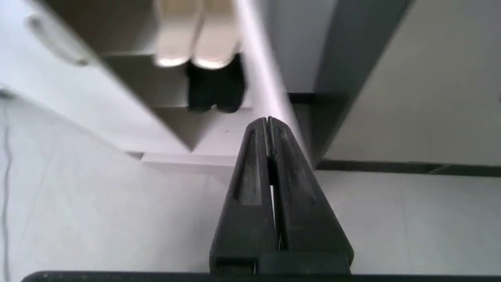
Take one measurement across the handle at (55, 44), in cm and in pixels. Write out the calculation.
Real size: about 10.5 cm
Edges: (26, 19), (81, 66)
Size in the image = sqrt((81 - 26)^2 + (66 - 19)^2) = 72 px
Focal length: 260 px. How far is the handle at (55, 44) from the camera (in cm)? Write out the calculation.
Distance from the camera = focal length * real size / size in the image = 260 * 10.5 / 72 = 37.9 cm
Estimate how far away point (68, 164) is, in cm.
120.0
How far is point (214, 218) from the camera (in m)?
1.035
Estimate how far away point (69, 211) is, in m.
1.125
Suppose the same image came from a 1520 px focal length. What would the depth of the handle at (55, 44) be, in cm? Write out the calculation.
Distance from the camera = focal length * real size / size in the image = 1520 * 10.5 / 72 = 221.7 cm
